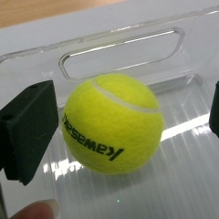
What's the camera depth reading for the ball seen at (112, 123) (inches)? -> 4.1 in
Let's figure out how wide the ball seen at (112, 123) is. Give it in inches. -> 2.2 in
